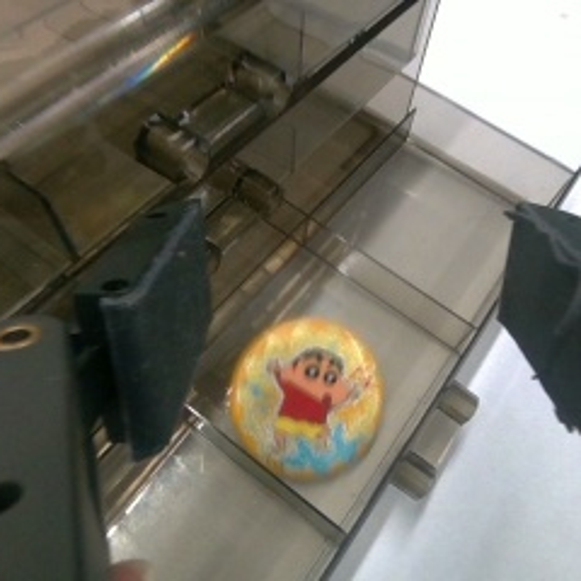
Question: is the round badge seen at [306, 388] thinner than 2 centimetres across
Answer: No

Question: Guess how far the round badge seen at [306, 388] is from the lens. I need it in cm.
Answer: In camera coordinates, the round badge seen at [306, 388] has a depth of 15.9 centimetres.

